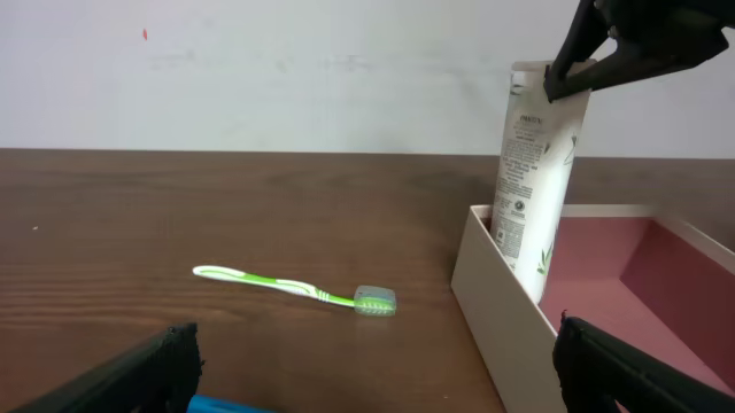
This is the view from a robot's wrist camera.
To get my fingers lined up with the white tube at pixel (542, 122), which way and how far do I move sideways? (in cm) Roughly is fine. Don't use digits.
right twelve centimetres
how much further does the gripper need to advance to be level with the white tube
(in cm) Roughly is fine. Don't use digits.
eighteen centimetres
gripper cam: up or down to line up with the white tube?
up
How far off is the green-and-white toothbrush from the hand's fingertips? (in cm) Roughly is fine. Don't use digits.
twenty-three centimetres
